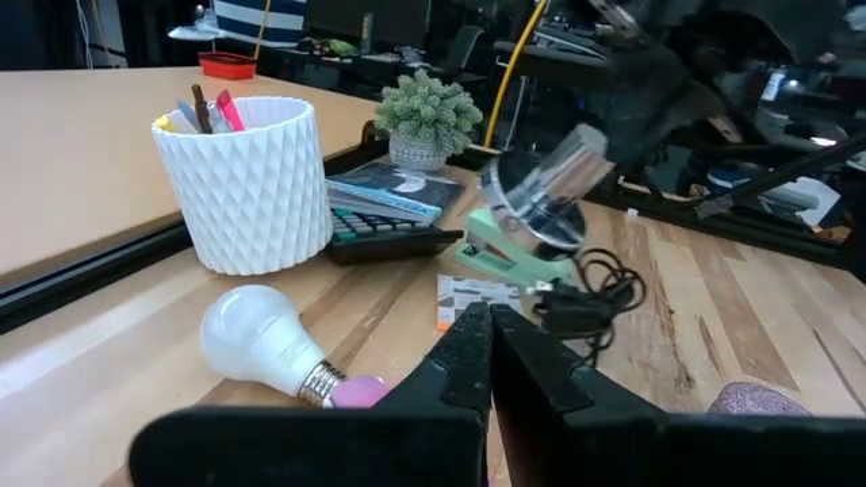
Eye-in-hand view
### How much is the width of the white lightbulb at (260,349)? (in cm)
5.2

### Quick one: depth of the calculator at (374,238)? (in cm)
41.4

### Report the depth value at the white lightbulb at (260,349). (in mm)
254

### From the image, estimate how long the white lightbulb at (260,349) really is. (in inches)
2.9

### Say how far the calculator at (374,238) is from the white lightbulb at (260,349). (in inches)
7.0

